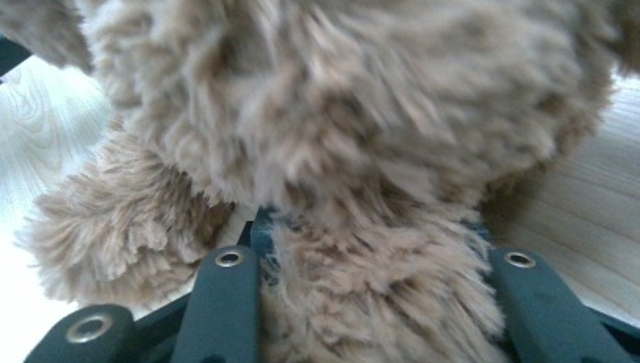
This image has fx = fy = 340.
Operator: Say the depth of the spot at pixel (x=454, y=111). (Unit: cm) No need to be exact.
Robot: The depth is 6 centimetres.
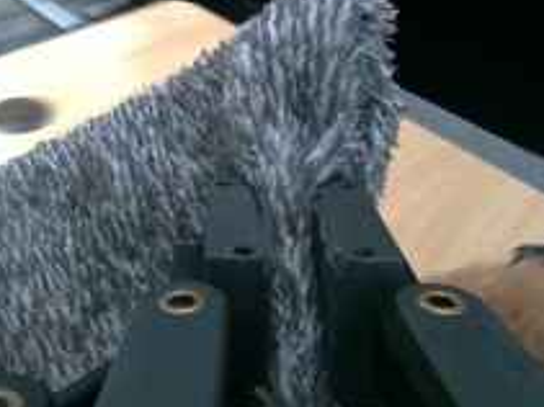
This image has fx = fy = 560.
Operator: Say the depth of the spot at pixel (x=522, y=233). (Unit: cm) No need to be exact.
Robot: The depth is 41 centimetres.
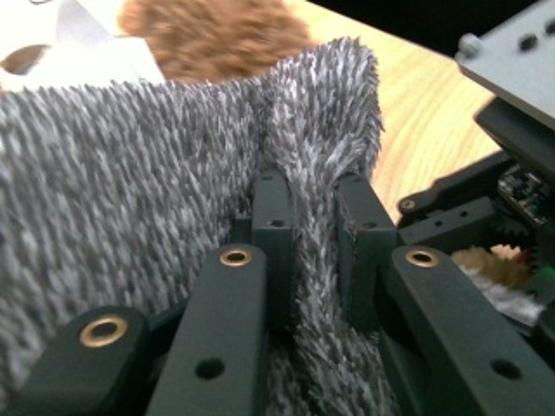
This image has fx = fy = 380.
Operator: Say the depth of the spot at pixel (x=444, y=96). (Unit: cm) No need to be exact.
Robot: The depth is 31 centimetres.
